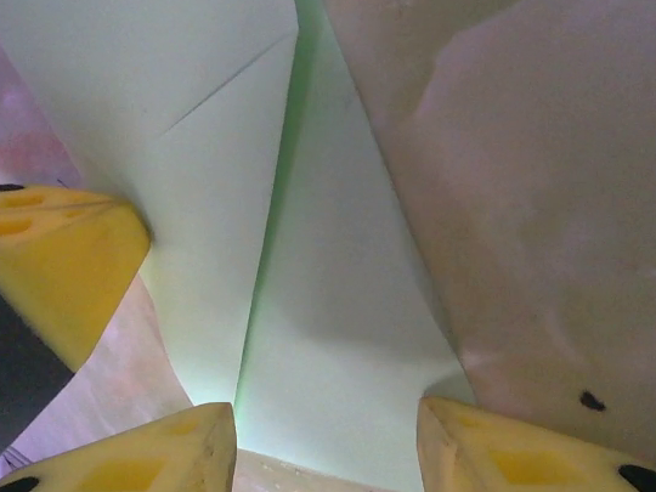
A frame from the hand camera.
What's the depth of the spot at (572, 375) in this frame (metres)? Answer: around 0.071 meters
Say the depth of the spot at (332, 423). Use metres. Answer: around 0.116 meters
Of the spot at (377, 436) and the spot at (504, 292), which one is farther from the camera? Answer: the spot at (377, 436)
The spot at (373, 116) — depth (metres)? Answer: around 0.073 meters
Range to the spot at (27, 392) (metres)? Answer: around 0.106 meters
